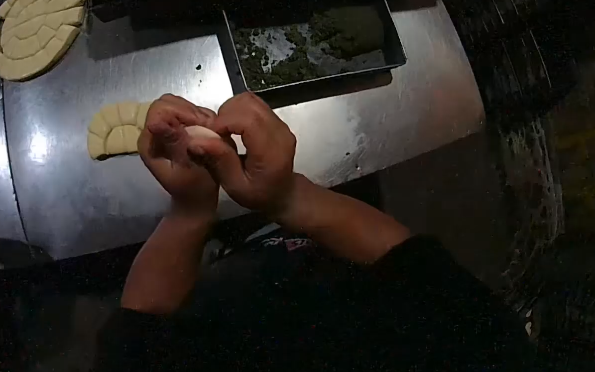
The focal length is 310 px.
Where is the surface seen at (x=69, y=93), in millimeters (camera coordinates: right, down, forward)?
(-494, -190, 505)

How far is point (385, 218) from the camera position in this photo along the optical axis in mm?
397

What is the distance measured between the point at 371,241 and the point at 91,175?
0.545 metres

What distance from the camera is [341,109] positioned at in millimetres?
653

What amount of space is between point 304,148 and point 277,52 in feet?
0.706

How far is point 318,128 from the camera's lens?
638mm

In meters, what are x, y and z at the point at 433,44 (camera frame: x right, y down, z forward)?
(0.376, -0.361, 0.697)

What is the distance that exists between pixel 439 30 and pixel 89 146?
92.0 centimetres

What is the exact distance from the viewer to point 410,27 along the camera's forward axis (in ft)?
2.245

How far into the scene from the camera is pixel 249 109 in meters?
0.231

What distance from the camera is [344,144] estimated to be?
2.158ft

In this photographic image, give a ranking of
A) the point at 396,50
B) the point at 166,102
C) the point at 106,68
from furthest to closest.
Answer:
the point at 396,50 → the point at 106,68 → the point at 166,102

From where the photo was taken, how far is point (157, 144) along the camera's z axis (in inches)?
8.68

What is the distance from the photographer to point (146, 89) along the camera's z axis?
0.550 metres

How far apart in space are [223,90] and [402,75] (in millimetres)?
427

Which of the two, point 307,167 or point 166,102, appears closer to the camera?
point 166,102

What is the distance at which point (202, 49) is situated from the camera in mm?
577

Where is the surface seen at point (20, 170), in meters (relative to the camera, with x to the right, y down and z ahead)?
(-0.639, -0.013, 0.493)

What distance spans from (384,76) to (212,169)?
571mm

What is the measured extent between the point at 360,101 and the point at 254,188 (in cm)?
48.3

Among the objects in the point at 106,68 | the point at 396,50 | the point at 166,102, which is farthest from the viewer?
the point at 396,50

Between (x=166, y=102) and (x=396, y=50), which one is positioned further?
(x=396, y=50)
